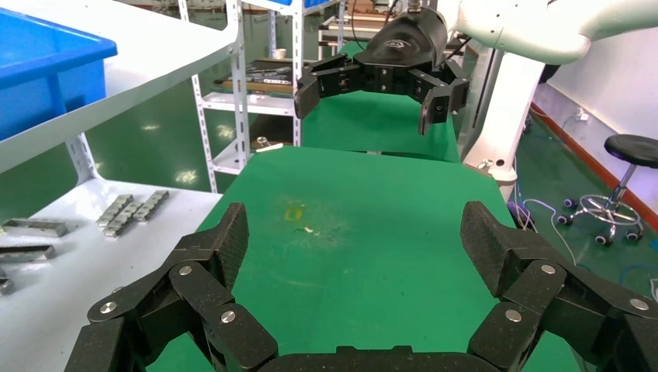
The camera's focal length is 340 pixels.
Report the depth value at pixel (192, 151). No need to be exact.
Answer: 2.5 m
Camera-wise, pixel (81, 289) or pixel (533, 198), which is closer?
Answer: Pixel (81, 289)
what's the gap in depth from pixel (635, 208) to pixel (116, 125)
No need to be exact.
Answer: 0.6 m
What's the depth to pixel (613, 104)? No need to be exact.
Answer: 2.5 m
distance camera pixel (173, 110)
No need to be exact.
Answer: 3.1 m
